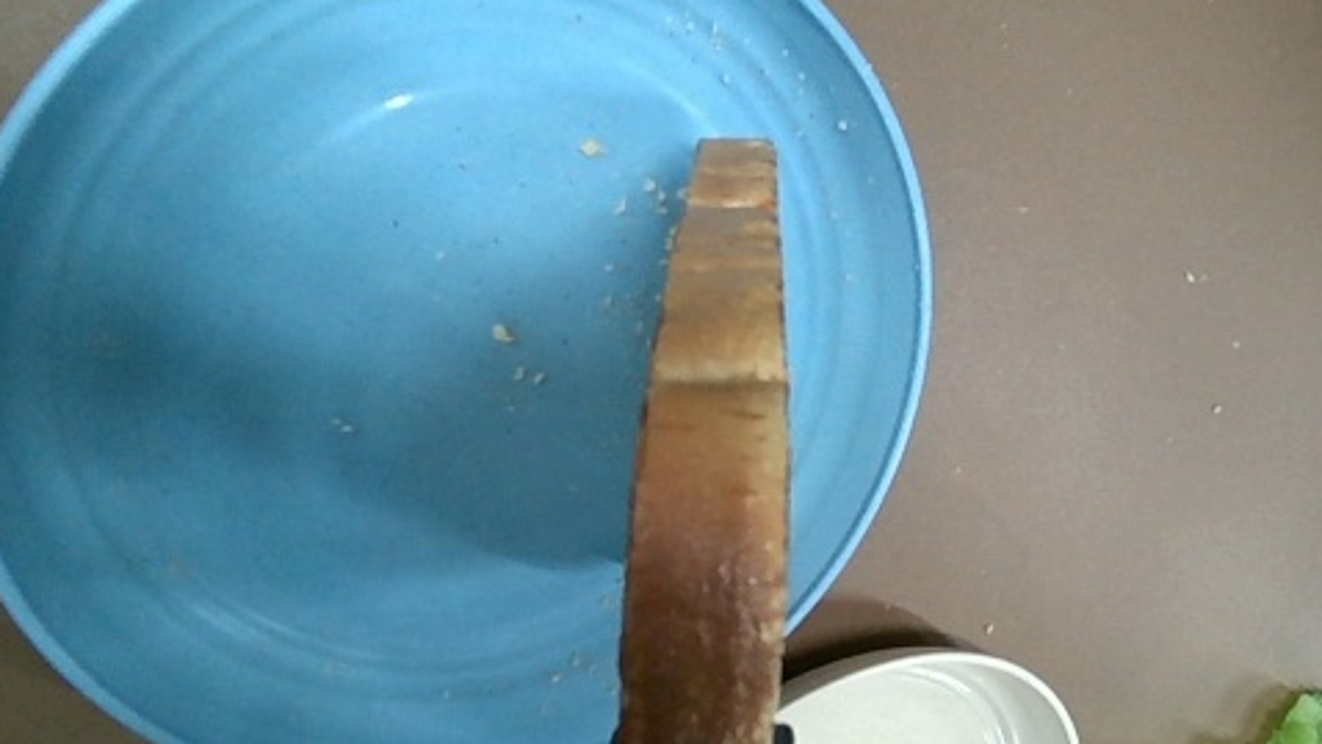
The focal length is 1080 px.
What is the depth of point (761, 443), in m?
0.12
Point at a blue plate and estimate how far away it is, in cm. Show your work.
Pixel: (203, 399)
Endpoints: (7, 610), (850, 40)
Span in the image = sqrt((850 - 7)^2 + (610 - 40)^2) = 1018 px
Physical span: about 19.1 cm
Depth = focal length * physical span / span in the image = 1080 * 19.1 / 1018 = 20.3 cm
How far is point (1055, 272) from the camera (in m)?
0.32
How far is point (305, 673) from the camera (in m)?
0.23
